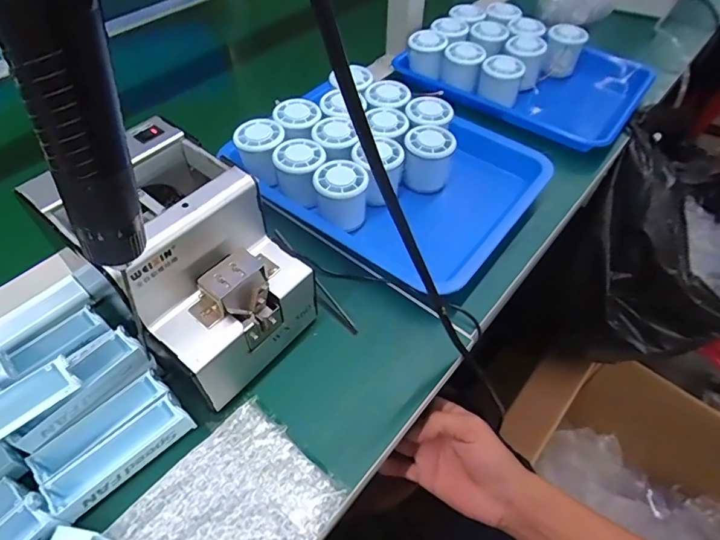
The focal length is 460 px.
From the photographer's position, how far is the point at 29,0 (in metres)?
0.160

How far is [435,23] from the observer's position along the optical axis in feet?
2.304

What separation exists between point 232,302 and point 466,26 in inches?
23.49

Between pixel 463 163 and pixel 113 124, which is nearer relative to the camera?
pixel 113 124

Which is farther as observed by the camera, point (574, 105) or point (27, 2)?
point (574, 105)

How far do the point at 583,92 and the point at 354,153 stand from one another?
515 millimetres

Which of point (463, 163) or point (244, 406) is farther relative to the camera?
point (463, 163)

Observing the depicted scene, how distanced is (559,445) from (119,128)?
41.59 inches

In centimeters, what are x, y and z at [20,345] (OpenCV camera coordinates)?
(-28.0, 6.2, 37.8)

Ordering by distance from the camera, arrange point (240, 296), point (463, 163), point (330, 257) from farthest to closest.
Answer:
point (463, 163) → point (330, 257) → point (240, 296)

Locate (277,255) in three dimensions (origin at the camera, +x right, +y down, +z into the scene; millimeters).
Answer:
(-69, -12, 385)

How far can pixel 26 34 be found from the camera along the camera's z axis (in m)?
0.168

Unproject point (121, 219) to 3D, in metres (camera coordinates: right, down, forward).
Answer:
(-0.124, -0.026, 0.239)

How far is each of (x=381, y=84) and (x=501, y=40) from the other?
223mm

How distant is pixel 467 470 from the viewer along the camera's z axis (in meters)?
0.407

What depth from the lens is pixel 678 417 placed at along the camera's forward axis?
0.850 m

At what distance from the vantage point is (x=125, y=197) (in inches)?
9.32

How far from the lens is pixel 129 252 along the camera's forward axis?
0.835 feet

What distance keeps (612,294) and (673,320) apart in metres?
0.086

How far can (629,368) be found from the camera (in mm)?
837

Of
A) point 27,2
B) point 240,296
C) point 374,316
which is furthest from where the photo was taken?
point 374,316

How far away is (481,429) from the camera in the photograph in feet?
1.337

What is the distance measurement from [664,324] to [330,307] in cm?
53.5
